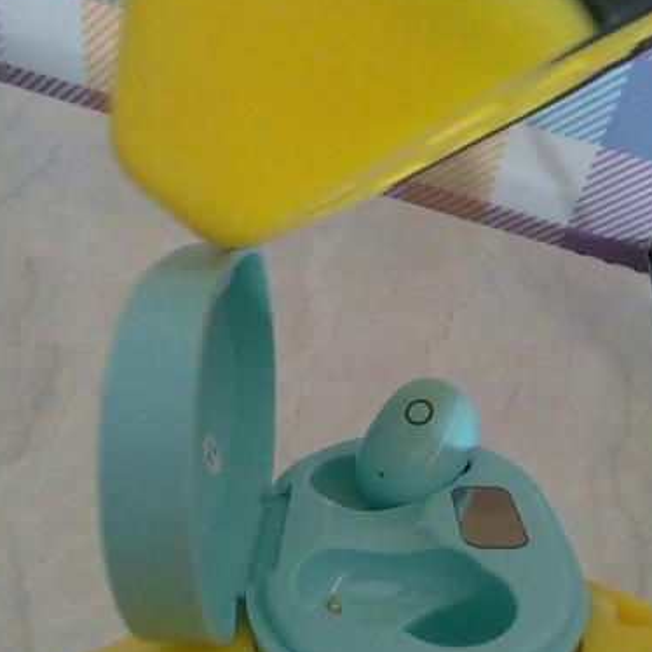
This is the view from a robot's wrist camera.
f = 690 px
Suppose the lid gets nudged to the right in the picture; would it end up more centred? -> yes
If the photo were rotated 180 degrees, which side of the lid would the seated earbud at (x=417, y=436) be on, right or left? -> left
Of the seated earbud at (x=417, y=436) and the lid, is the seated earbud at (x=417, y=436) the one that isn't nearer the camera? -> yes
